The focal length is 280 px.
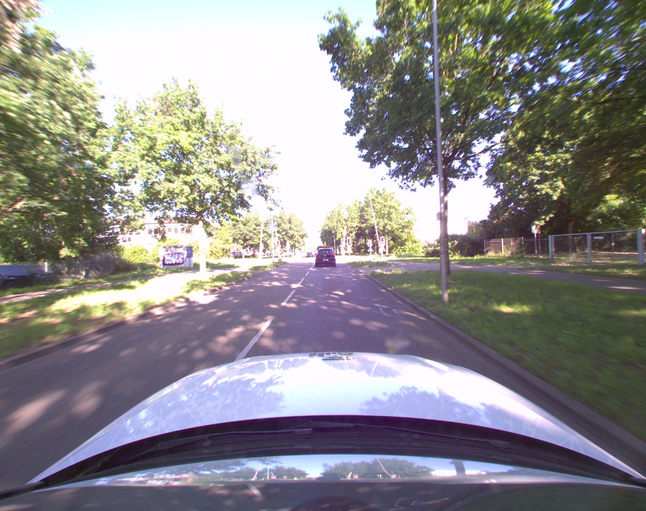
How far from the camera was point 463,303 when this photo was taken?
6680 millimetres

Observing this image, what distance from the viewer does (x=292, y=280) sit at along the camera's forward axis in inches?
561

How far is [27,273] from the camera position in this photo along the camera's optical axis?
57.1 feet

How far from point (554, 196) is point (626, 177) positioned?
8.42m

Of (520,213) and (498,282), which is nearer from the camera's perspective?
(498,282)

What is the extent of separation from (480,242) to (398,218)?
20.6m

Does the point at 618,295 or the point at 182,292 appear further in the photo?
the point at 182,292

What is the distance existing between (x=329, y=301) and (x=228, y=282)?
7.70 metres

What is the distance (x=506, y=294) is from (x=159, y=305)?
9.99m

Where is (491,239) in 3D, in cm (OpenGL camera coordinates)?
(1776, 165, -2866)

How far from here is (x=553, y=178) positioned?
20.2 metres

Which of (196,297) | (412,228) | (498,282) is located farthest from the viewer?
(412,228)

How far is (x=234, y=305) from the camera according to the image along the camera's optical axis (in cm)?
836

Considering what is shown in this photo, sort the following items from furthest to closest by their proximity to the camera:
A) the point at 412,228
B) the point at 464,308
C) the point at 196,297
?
the point at 412,228 > the point at 196,297 > the point at 464,308

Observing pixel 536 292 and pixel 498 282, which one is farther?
pixel 498 282

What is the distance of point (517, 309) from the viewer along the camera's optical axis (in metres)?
5.94

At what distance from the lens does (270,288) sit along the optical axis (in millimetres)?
11681

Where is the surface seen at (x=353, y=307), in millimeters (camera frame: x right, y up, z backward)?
(800, -1344, -7254)

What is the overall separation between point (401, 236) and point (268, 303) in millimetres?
51076

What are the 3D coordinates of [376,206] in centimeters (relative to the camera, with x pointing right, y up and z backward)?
(1181, 1063, -5990)

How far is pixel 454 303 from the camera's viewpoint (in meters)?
6.64

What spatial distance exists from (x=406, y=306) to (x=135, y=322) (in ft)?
22.6

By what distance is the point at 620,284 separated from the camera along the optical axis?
315 inches
